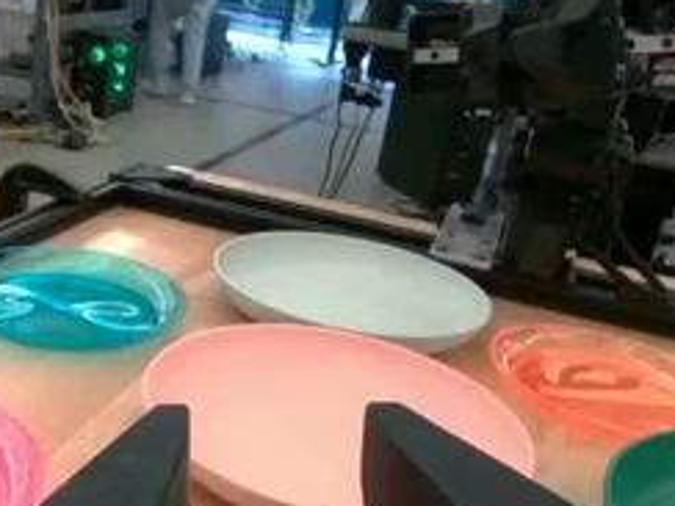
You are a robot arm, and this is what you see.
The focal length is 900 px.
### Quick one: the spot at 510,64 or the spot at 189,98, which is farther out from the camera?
The spot at 189,98

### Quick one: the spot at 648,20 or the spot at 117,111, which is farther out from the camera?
The spot at 117,111

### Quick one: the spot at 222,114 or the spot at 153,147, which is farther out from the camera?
The spot at 222,114

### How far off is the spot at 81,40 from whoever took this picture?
15.5 ft

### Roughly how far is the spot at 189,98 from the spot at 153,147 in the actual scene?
3.5 ft

